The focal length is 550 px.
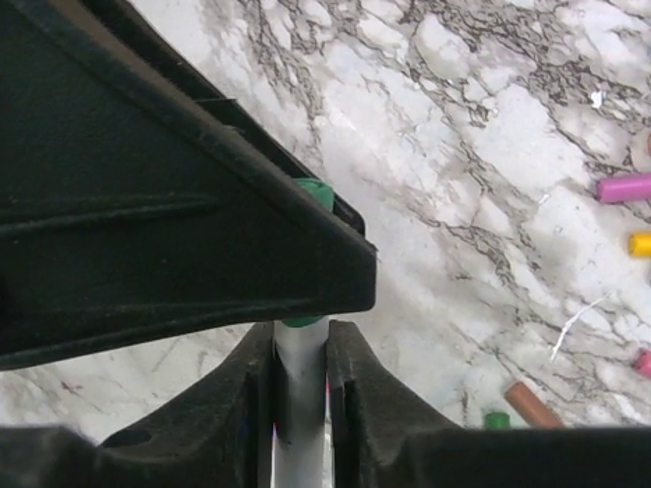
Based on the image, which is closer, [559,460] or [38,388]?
[559,460]

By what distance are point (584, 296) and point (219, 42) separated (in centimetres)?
24.6

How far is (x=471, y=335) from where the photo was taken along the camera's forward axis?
280 millimetres

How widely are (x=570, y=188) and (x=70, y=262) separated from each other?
0.248 m

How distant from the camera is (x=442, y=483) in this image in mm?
32

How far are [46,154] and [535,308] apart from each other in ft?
0.796

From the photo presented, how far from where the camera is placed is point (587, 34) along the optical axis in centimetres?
28.3

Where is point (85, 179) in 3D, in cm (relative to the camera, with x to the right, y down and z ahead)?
(-4.2, -1.1, 9.6)

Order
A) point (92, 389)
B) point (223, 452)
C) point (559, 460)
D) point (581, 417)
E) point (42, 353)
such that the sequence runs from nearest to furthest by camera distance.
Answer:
point (559, 460) → point (223, 452) → point (42, 353) → point (581, 417) → point (92, 389)

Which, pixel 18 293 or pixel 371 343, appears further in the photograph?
pixel 371 343

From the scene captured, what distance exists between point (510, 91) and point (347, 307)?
219mm

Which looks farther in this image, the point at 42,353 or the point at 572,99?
the point at 572,99

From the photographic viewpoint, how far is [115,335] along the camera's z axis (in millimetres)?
100

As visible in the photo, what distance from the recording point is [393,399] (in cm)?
8.9

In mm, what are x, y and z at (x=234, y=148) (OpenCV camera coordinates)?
(-16, -17, 97)

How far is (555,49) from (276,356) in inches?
9.44

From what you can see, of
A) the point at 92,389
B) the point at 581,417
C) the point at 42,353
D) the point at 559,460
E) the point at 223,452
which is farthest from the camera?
the point at 92,389

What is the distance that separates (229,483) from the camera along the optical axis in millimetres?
63

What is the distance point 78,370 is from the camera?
1.068ft

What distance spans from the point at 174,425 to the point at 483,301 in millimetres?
228

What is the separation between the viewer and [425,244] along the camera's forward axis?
0.951 ft

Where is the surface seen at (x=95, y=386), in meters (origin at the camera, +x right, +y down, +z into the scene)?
(-0.136, 0.085, 0.322)

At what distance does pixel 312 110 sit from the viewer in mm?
310
